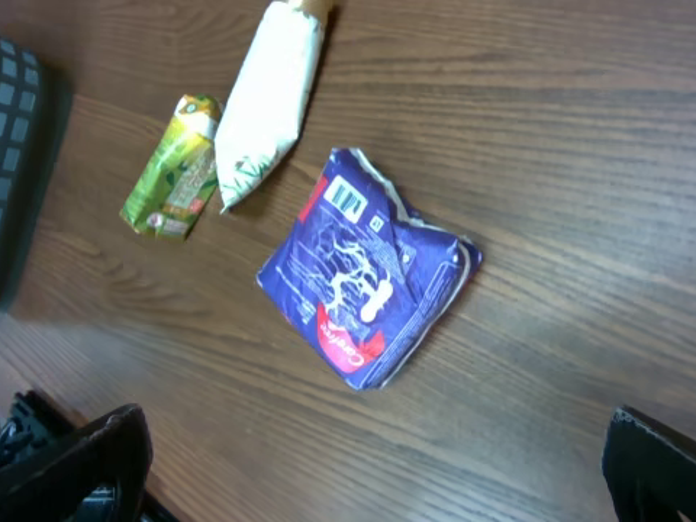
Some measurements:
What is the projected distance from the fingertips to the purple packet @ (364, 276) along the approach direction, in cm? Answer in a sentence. That'd be 20.8 cm.
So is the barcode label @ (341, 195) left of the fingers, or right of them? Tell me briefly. My answer: left.
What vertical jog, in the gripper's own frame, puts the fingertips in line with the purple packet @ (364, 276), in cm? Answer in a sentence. It's 6.9 cm down.
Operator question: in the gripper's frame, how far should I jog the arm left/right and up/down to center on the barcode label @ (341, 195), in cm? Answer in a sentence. Move 2.4 cm left and 2.5 cm down.
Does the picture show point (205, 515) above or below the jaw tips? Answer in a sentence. Point (205, 515) appears below the jaw tips in the picture.
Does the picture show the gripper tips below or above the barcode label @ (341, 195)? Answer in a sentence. The gripper tips appear below the barcode label @ (341, 195) in the picture.
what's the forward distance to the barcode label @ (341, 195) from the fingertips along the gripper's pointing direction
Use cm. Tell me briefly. Close to 24.3 cm.
